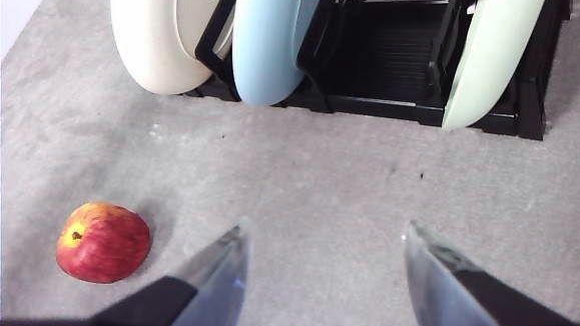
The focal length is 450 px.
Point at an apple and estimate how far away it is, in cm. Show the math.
Position in the image: (105, 241)
Opposite edges: (64, 227), (142, 261)
Apparent size = √((142 - 64)² + (261 - 227)²) = 85 px
Actual size ≈ 7.4 cm
Depth = focal length · actual size / apparent size = 450 · 7.4 / 85 = 39.2 cm
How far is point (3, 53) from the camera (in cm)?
77.2
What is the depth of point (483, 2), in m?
0.212
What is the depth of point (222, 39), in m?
0.447
